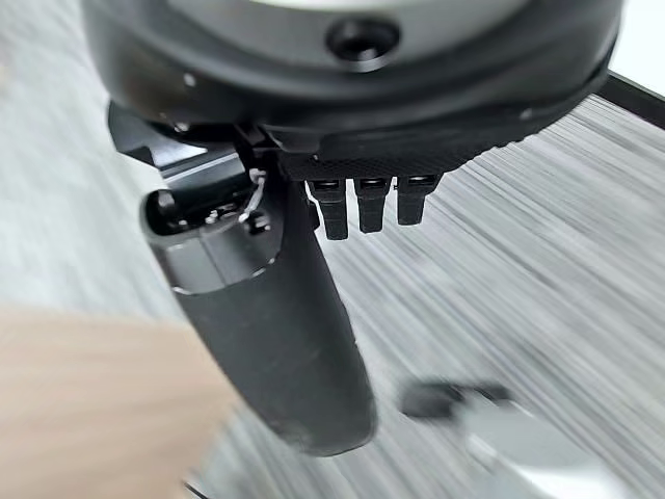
Of the two, pixel (21, 184) and pixel (396, 239), the farther is pixel (21, 184).
The 3D distance between pixel (499, 245) and pixel (21, 184) comes to 1487 mm.
Relative to the camera, pixel (57, 202) sits at a depth of 1014 mm.
The distance between the camera and pixel (331, 163) comes out to 73 mm.
The distance between the lens and pixel (68, 222) is 979 mm.
By my estimate, pixel (499, 245) is 589 mm from the camera.
